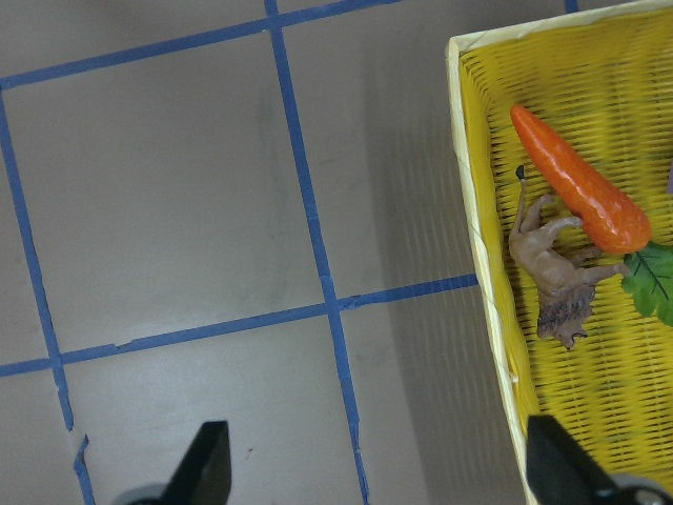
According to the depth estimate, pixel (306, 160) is 40.4 centimetres from the camera.
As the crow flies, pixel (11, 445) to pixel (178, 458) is 15.2 centimetres.
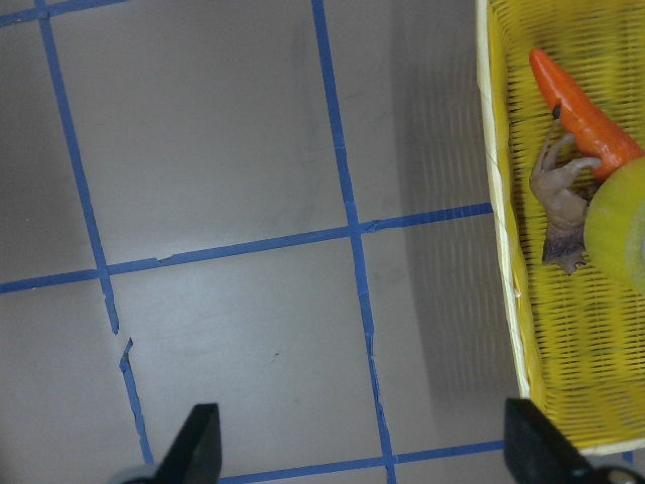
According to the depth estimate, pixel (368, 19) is 40.7 centimetres from the camera.
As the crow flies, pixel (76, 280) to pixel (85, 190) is 8.9 centimetres.
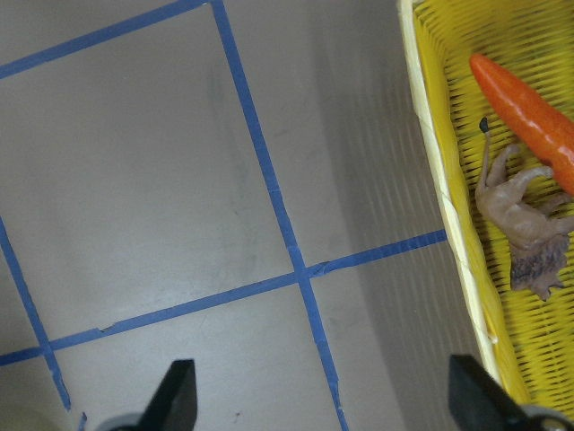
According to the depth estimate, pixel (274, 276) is 35.8 centimetres from the camera.
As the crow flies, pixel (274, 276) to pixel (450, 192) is 15.9 centimetres.
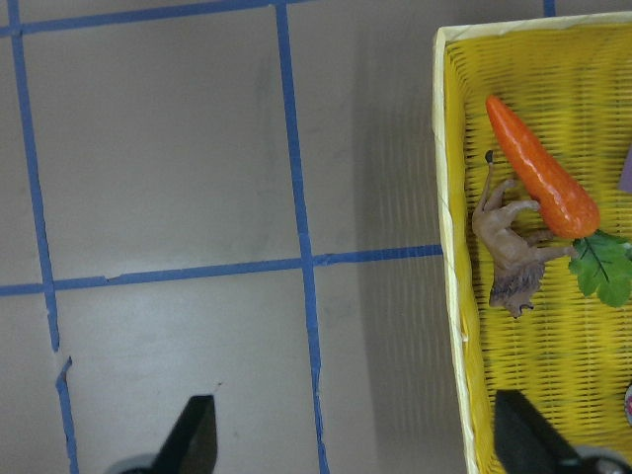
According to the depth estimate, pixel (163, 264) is 42.8 centimetres from the camera.
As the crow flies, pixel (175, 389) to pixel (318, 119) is 28.7 centimetres.
